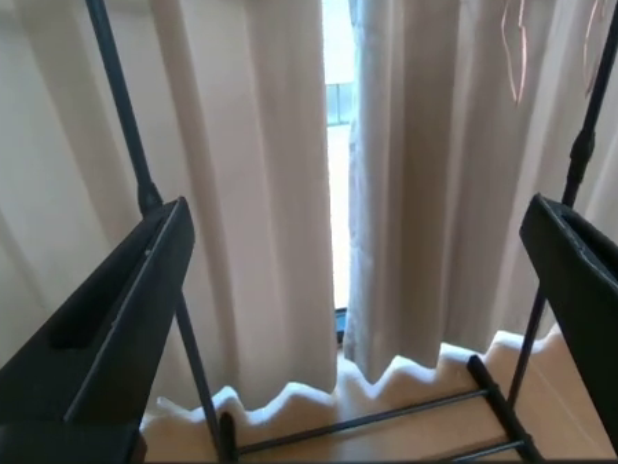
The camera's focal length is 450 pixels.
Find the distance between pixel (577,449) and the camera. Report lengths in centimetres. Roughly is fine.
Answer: 114 centimetres
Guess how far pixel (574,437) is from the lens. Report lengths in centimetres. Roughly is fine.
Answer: 116 centimetres
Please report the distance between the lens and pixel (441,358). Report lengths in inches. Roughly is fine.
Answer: 55 inches
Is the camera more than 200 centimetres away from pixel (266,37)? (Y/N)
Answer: N
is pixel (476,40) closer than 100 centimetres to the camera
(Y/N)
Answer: Y
